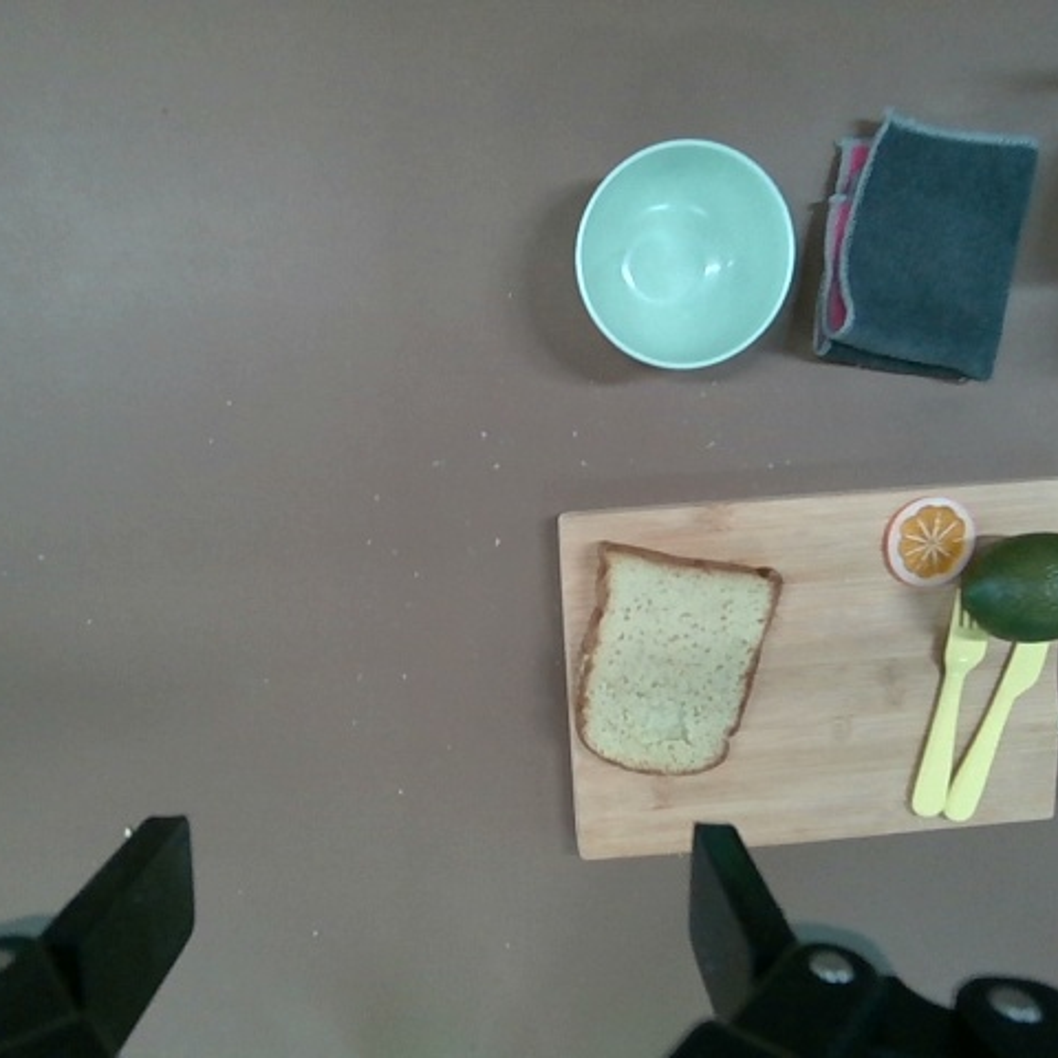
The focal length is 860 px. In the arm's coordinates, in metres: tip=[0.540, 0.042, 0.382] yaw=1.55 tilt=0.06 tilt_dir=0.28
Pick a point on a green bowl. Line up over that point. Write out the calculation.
Green bowl: at (684, 254)
Where the gripper would land: (472, 522)
Offset right in the image ≈ 0.128 m
Offset up in the image ≈ 0.162 m
Image right, in the arm's axes = (cos(yaw), sin(yaw)) = (cos(1.55), sin(1.55)) = (0.021, 1.000)
Image up, in the arm's axes = (-sin(yaw), cos(yaw)) = (-1.000, 0.021)
Move = offset right * image right + offset up * image up = 0.128 * (0.021, 1.000) + 0.162 * (-1.000, 0.021) = (-0.159, 0.131) m
Goal = tip + move = (0.540, 0.042) + (-0.159, 0.131) = (0.381, 0.173) m
Distance to move = sqrt((-0.159)^2 + 0.131^2) = 0.206 m
Lined up already (within 0.02 m)? 0.206 >= 0.02, so no
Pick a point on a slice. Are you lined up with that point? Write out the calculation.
Slice: at (679, 627)
Where the gripper would land: (472, 522)
Offset right in the image ≈ 0.126 m
Offset up in the image ≈ -0.061 m
Image right, in the arm's axes = (cos(yaw), sin(yaw)) = (cos(1.55), sin(1.55)) = (0.021, 1.000)
Image up, in the arm's axes = (-sin(yaw), cos(yaw)) = (-1.000, 0.021)
Move = offset right * image right + offset up * image up = 0.126 * (0.021, 1.000) + (-0.061) * (-1.000, 0.021) = (0.064, 0.125) m
Goal = tip + move = (0.540, 0.042) + (0.064, 0.125) = (0.604, 0.167) m
Distance to move = sqrt(0.064^2 + 0.125^2) = 0.140 m
Lined up (within 0.02 m)? 0.140 >= 0.02, so no
